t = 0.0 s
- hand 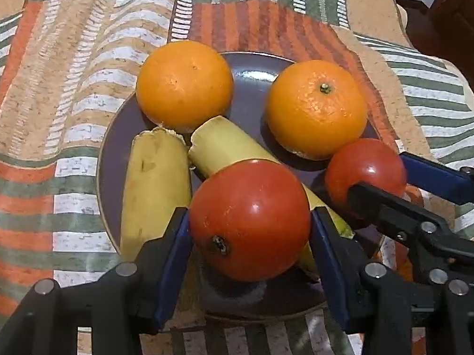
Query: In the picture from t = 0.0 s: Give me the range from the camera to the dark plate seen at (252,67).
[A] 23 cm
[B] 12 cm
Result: A
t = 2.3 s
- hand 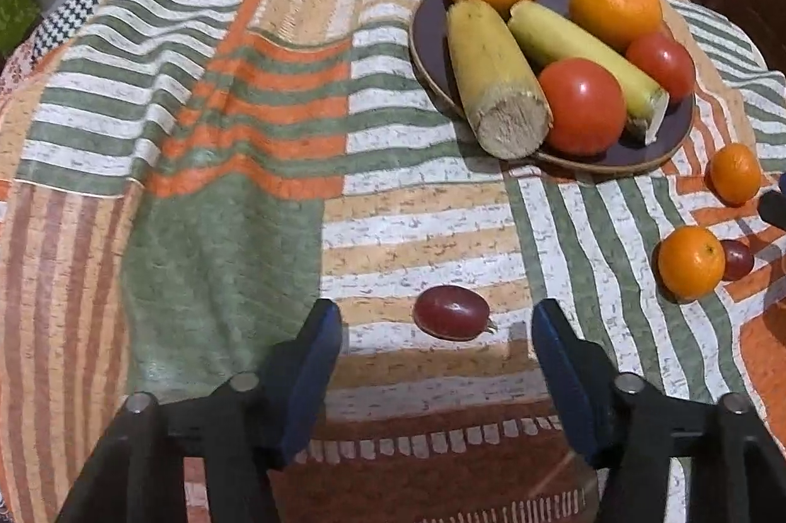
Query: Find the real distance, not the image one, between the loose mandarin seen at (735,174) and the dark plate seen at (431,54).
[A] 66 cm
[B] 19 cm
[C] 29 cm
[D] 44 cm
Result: B
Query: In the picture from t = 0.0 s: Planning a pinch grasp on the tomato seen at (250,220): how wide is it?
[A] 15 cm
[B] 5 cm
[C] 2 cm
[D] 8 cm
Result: B
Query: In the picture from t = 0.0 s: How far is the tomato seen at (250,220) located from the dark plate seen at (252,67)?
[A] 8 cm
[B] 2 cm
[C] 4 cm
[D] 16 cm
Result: D
